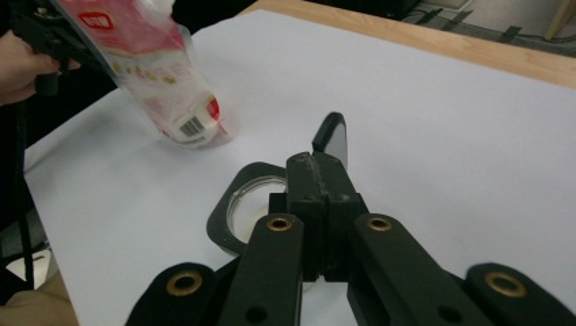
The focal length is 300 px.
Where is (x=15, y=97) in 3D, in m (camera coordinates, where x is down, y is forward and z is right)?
(-0.083, 0.373, -0.345)

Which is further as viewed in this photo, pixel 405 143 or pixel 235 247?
pixel 405 143

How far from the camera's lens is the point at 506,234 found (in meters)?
0.235

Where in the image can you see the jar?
(254,197)

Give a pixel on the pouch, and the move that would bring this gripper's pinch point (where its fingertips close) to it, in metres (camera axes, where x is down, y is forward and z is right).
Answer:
(159, 74), offset (-0.093, 0.175, -0.134)

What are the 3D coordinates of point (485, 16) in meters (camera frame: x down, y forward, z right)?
(-0.864, 1.734, 1.174)

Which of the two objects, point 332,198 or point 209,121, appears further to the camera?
point 209,121

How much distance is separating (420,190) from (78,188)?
1.422 feet

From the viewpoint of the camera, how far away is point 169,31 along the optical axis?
0.876 feet

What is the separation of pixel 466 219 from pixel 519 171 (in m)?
0.069

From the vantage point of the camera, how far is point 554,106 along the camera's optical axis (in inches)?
11.45

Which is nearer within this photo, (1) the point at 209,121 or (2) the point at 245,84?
(1) the point at 209,121

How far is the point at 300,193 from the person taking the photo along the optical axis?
0.289ft

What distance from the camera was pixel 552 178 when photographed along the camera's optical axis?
0.251 metres

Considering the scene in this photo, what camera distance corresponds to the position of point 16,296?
38.0 cm

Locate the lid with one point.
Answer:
[330, 139]

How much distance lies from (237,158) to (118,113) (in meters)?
0.264

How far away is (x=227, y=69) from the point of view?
0.486m

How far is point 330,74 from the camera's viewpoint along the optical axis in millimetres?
412

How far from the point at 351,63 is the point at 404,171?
0.640ft
